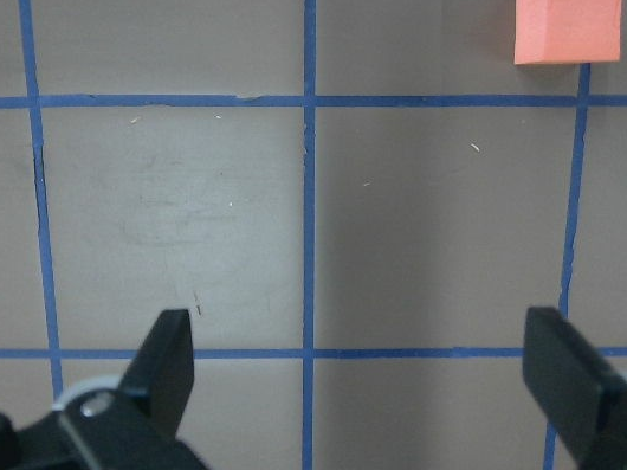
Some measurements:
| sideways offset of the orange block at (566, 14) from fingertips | 17.1 cm right. |
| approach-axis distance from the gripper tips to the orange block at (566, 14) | 29.5 cm. |
